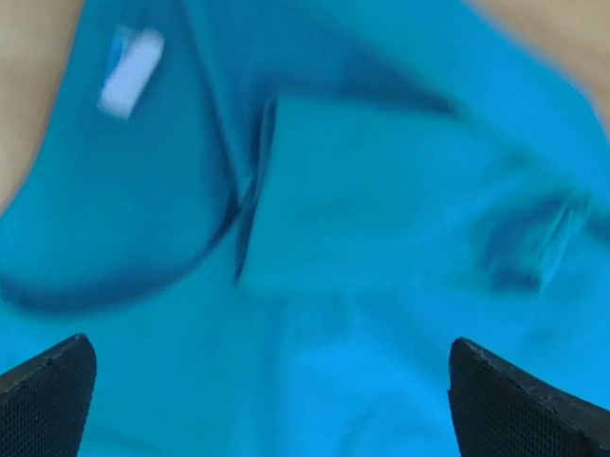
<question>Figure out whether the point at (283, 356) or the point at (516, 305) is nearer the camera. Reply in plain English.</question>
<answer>Checking the point at (516, 305) against the point at (283, 356), the one with less depth is the point at (283, 356).</answer>
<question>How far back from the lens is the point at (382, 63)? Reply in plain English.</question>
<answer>The point at (382, 63) has a depth from the camera of 25cm.</answer>
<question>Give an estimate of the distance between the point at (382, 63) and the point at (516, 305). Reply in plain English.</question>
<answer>The vector from the point at (382, 63) to the point at (516, 305) has a length of 14cm.</answer>
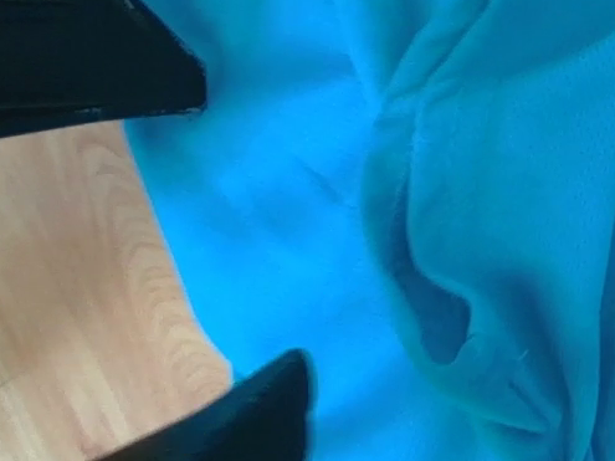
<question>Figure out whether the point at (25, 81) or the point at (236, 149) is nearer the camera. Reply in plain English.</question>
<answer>Checking the point at (236, 149) against the point at (25, 81), the one with less depth is the point at (25, 81).</answer>
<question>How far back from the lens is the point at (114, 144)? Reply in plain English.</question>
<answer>The point at (114, 144) has a depth from the camera of 25cm.</answer>
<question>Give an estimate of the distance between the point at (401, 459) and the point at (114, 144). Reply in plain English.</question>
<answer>The vector from the point at (401, 459) to the point at (114, 144) has a length of 12cm.</answer>
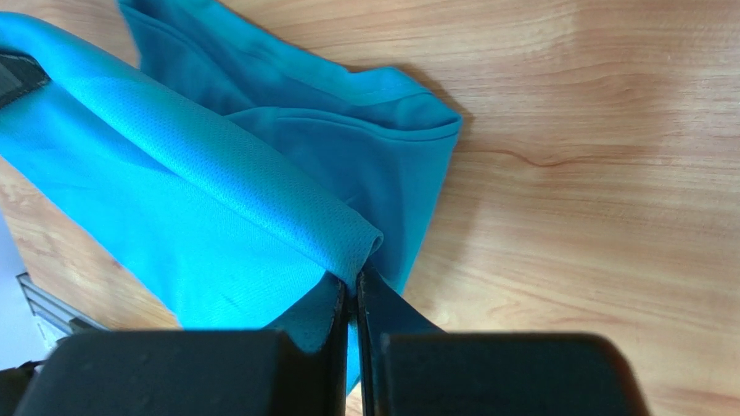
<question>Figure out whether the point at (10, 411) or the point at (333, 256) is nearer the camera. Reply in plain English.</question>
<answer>Checking the point at (333, 256) against the point at (10, 411), the one with less depth is the point at (333, 256).</answer>
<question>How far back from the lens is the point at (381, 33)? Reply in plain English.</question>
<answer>The point at (381, 33) has a depth from the camera of 17cm.</answer>
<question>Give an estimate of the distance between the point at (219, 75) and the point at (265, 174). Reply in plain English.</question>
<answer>The vector from the point at (219, 75) to the point at (265, 174) has a length of 10cm.</answer>
